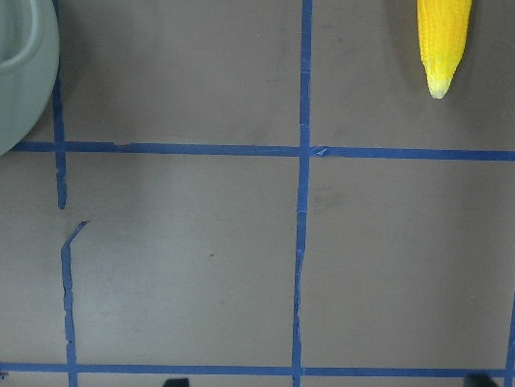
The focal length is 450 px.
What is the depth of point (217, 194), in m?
0.46
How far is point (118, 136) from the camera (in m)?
0.45
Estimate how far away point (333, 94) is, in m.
0.44
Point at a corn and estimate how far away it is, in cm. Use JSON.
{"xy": [442, 10], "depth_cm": 39.3}
